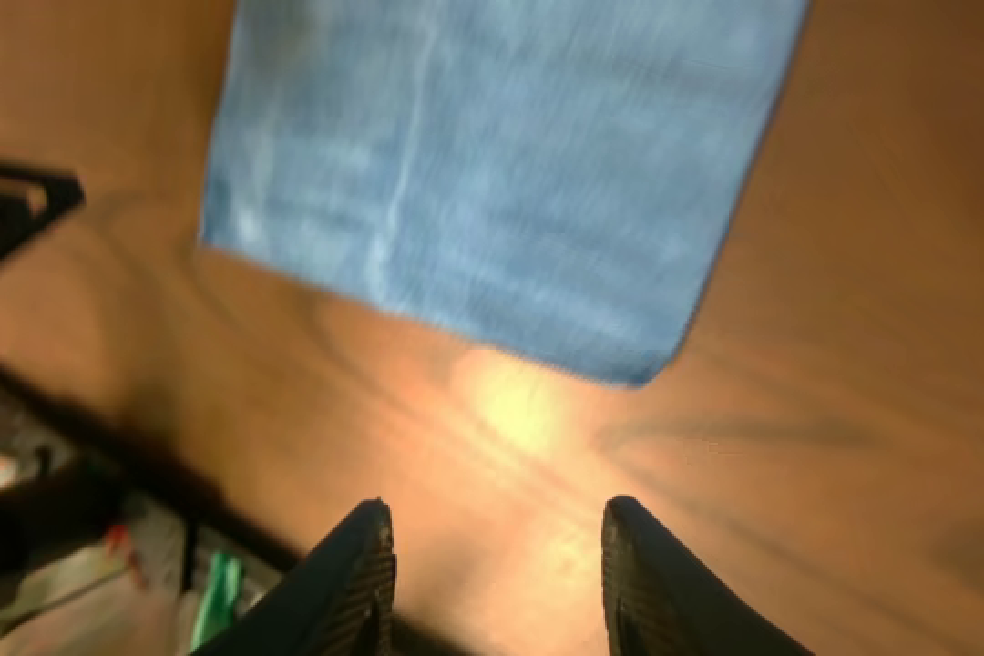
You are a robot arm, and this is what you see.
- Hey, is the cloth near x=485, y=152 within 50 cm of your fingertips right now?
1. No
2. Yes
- 2
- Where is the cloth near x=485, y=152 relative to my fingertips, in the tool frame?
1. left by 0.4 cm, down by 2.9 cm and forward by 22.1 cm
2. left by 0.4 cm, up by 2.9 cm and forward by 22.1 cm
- 2
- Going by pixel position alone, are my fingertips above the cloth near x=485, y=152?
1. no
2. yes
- 1
